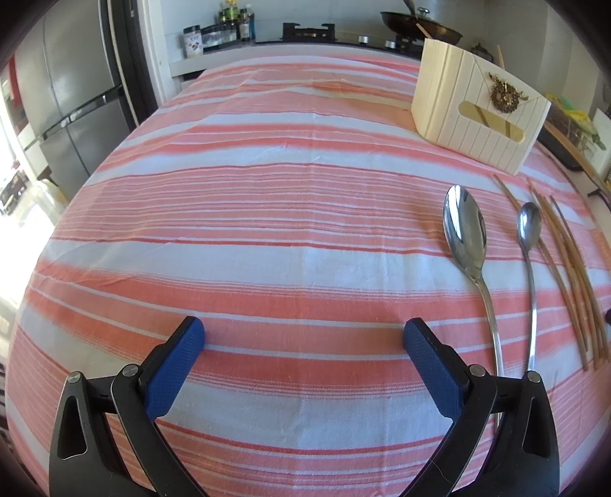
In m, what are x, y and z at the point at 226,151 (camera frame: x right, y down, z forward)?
(-0.071, -0.094, 0.196)

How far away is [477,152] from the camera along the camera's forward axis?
20.2cm

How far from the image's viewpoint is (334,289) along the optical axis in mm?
121

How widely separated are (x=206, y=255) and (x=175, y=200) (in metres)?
0.065

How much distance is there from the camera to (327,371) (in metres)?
0.097

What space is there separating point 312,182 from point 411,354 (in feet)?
0.433

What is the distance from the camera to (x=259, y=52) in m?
0.442

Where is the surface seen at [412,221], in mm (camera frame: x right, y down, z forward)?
(75, -22, 149)

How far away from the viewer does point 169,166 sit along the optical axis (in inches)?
7.37

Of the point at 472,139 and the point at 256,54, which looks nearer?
the point at 472,139

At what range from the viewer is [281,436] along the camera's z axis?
78 millimetres

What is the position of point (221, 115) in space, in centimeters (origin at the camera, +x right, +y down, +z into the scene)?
(-10.2, -17.2, 24.7)

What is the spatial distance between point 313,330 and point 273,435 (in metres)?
0.054

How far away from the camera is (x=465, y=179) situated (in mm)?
183

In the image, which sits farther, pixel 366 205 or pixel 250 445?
pixel 366 205

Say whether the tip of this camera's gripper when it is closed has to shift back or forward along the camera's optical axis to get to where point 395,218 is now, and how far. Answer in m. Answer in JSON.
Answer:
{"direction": "forward", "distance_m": 0.019}

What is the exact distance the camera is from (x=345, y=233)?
0.142 meters

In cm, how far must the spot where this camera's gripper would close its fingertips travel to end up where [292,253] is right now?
3.5

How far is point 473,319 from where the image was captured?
0.355ft

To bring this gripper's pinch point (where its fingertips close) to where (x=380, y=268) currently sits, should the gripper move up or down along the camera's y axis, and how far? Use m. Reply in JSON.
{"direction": "up", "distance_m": 0.026}

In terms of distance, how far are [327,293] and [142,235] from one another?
0.135 m

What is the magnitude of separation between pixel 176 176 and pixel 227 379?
168mm

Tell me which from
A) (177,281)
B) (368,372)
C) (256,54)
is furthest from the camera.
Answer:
(256,54)

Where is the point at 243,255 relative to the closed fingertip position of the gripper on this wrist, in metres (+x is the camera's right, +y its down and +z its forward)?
(-0.034, -0.033, 0.002)

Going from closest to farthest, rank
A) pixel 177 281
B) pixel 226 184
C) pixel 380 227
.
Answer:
pixel 177 281
pixel 380 227
pixel 226 184

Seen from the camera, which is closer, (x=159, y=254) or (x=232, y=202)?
(x=159, y=254)

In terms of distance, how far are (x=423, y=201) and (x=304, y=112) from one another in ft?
0.572
